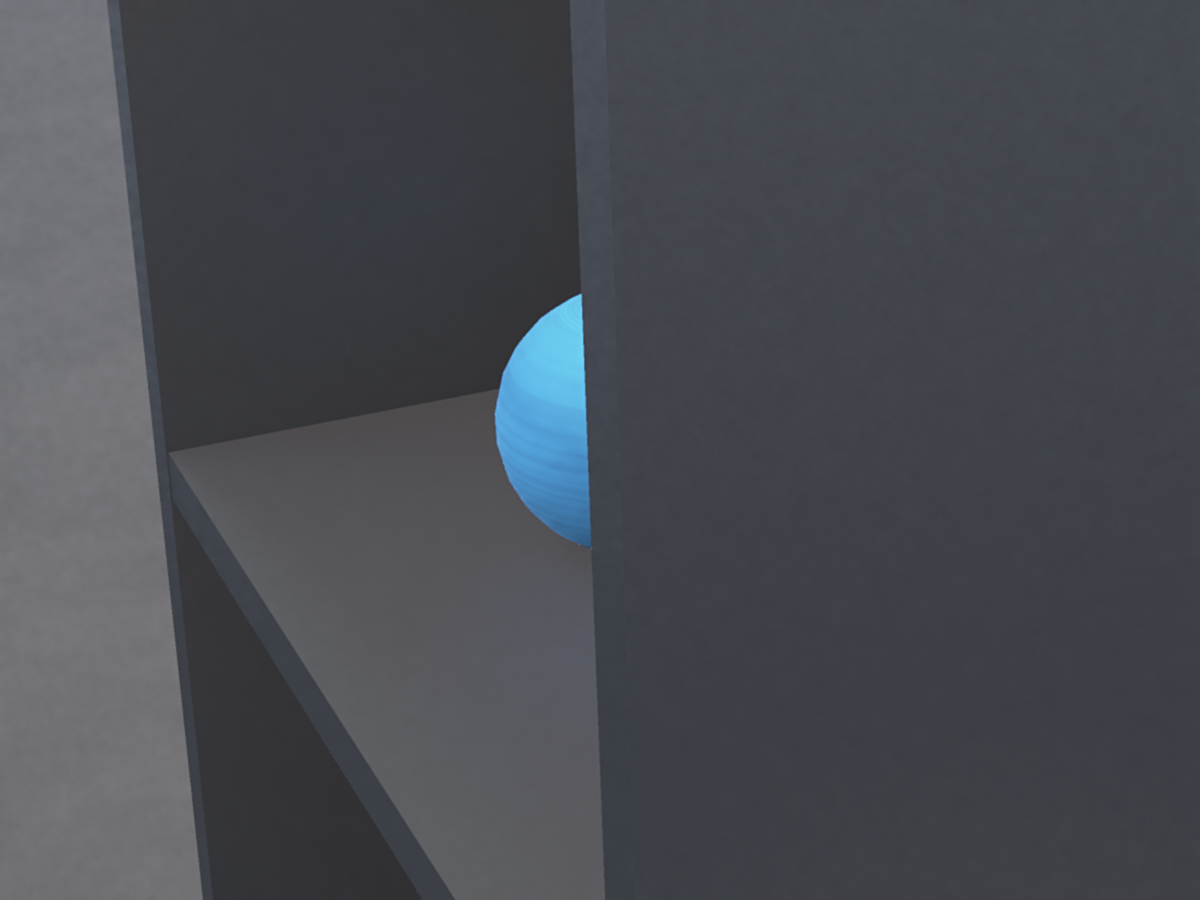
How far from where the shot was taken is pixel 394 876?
767 mm

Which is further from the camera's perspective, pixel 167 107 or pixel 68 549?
pixel 68 549

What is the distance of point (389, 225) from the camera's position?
69.6 centimetres

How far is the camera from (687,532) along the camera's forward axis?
41.2cm

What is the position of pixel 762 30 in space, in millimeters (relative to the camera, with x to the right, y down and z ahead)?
(20, -53, 387)

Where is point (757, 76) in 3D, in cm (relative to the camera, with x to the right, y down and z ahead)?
(2.0, -4.7, 38.9)

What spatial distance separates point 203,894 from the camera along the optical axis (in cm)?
76.1

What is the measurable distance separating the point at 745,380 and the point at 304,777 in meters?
0.363

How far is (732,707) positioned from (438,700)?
174 mm

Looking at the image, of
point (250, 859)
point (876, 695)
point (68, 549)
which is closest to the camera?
point (876, 695)

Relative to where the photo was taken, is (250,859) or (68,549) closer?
(250,859)

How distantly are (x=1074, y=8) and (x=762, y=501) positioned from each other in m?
0.077

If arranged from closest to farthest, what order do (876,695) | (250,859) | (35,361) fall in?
(876,695)
(250,859)
(35,361)

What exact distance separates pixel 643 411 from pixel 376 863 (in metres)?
0.382

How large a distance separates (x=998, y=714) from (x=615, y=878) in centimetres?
6.0

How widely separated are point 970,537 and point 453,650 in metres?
0.199

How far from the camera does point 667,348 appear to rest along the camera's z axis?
40.0 cm

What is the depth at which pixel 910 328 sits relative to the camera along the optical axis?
413 millimetres

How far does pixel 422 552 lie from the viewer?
2.129ft

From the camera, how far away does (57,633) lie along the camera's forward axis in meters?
1.127

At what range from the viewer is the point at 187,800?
3.344 ft

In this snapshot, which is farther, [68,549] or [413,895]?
[68,549]

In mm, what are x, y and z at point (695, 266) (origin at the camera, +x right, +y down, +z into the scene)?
(12, -24, 396)
